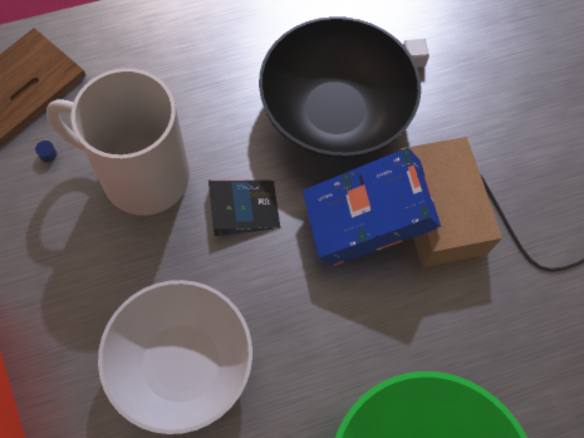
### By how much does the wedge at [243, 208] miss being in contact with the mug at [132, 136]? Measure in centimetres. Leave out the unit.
2.0

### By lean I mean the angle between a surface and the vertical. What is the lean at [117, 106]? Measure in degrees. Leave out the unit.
0

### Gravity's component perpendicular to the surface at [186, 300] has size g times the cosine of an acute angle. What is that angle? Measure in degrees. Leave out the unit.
59

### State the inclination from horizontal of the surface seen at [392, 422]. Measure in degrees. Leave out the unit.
56

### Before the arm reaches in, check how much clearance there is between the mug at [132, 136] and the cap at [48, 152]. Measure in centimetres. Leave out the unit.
2.5

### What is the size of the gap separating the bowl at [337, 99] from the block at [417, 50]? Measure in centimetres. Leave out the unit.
1.8

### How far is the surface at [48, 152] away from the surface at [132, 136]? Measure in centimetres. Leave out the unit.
7.5

